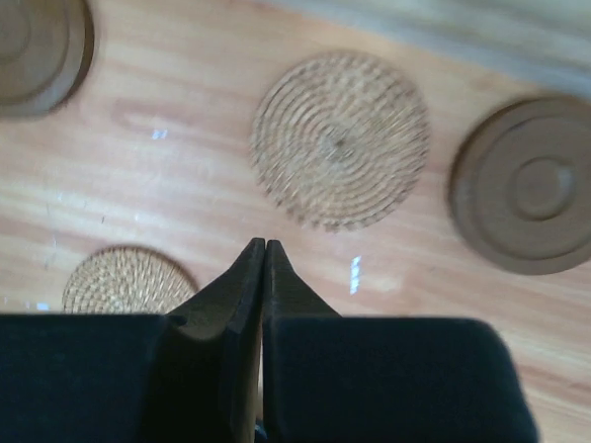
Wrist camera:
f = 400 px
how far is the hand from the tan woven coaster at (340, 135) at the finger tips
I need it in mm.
114 millimeters
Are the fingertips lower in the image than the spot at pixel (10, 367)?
No
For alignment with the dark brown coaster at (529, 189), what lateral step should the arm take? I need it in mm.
Right 158 millimeters
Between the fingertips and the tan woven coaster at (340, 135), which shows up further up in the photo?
The tan woven coaster at (340, 135)
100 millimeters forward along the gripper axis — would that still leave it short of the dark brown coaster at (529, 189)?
No
